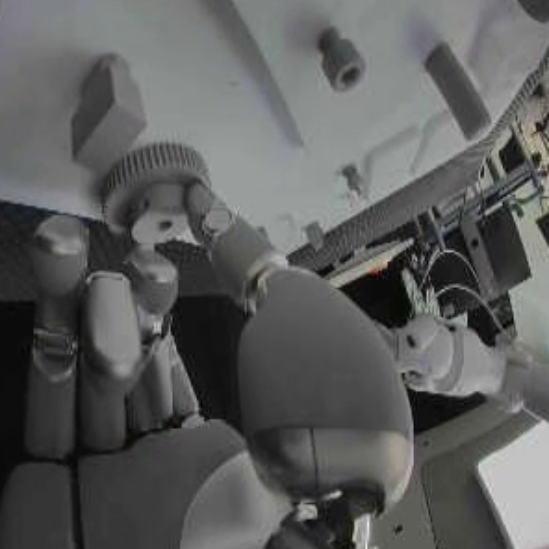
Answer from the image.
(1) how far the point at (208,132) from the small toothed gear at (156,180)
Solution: 3.1 cm
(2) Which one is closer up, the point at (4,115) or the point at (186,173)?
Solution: the point at (4,115)
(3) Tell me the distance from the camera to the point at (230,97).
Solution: 9.6 cm
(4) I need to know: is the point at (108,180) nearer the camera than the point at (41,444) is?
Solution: no
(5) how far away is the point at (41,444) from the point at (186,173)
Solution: 10.9 cm
